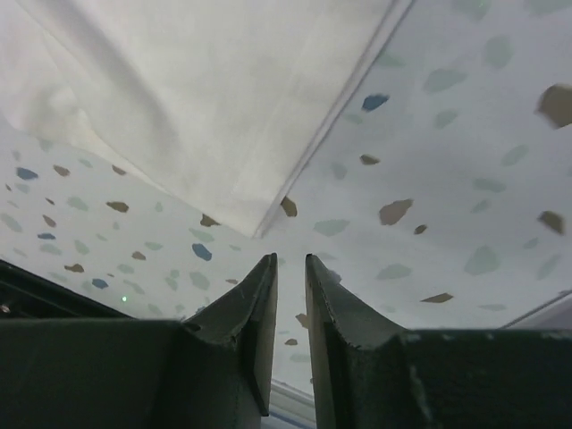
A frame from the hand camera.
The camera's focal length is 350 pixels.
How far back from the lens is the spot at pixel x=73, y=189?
22.1 cm

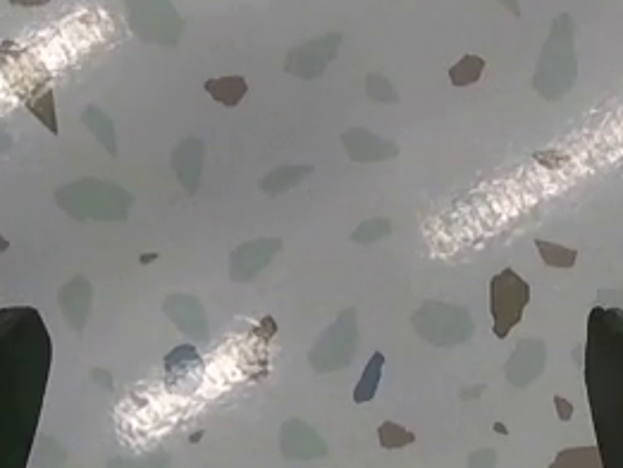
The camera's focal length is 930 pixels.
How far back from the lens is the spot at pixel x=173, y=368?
27.2 cm

